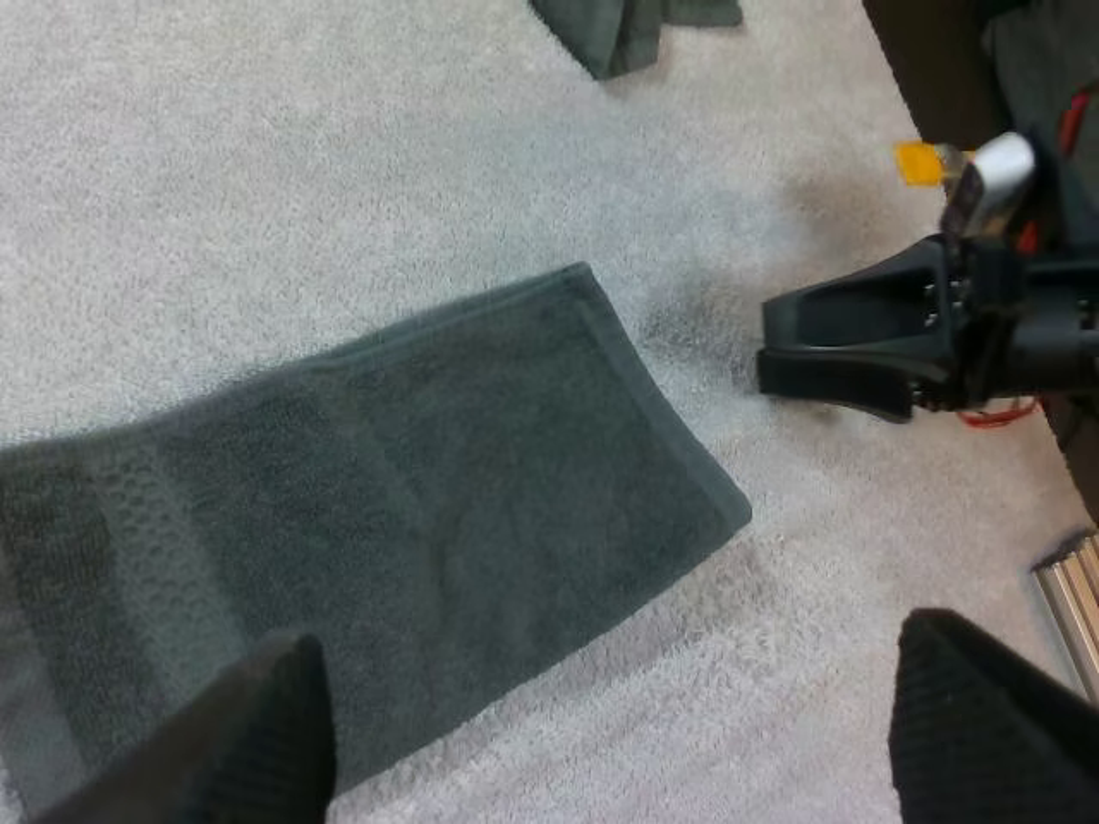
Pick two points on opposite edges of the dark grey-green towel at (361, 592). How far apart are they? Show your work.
Actual size ≈ 14.4 cm
Edge pixels: (287, 367), (414, 750)
Size in the image = √((414 − 287)² + (750 − 367)²) = 404 px
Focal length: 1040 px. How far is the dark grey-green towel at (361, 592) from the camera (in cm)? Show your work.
Distance = focal length × actual size ÷ size in the image = 1040 × 14.4 ÷ 404 = 37.1 cm
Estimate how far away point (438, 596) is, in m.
0.388
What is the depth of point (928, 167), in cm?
66.2
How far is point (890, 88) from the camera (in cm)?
66.8
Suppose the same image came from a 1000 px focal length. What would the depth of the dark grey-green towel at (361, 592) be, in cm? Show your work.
Distance = focal length × actual size ÷ size in the image = 1000 × 14.4 ÷ 404 = 35.6 cm
